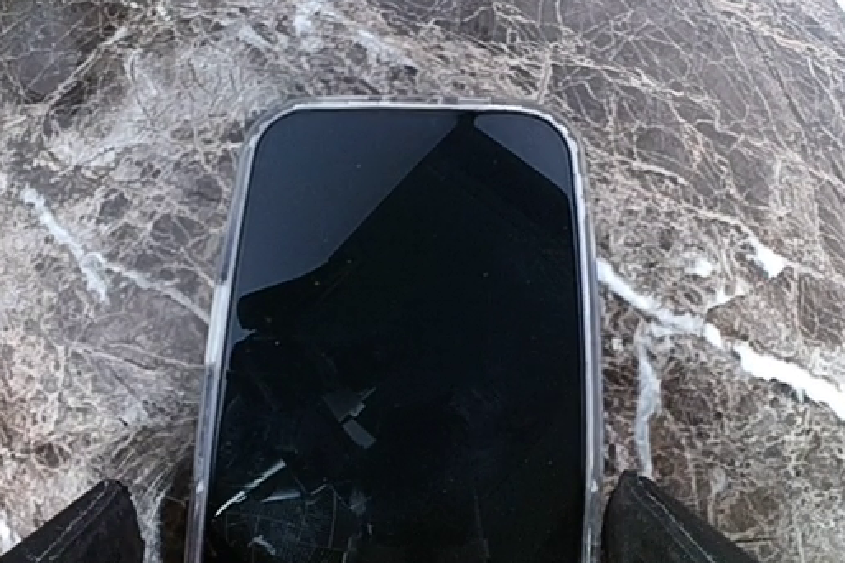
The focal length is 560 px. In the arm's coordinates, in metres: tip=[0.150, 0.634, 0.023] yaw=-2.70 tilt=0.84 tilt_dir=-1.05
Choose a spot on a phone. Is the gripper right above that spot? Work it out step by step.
Phone: pixel (396, 474)
Where the gripper would land: (373, 519)
Error right in the picture ≈ 0.005 m
Error up in the picture ≈ 0.009 m
Picture right, in the arm's axes = (cos(yaw), sin(yaw)) = (cos(-2.70), sin(-2.70)) = (-0.904, -0.427)
Picture up, in the arm's axes = (-sin(yaw), cos(yaw)) = (0.427, -0.904)
Move = error right * picture right + error up * picture up = 0.005 * (-0.904, -0.427) + 0.009 * (0.427, -0.904) = (-0.001, -0.010) m
New position = tip + move = (0.150, 0.634) + (-0.001, -0.010) = (0.149, 0.624) m
Length of the move = sqrt((-0.001)^2 + (-0.010)^2) = 0.010 m
Lined up (within 0.02 m)? 0.010 < 0.02, so yes
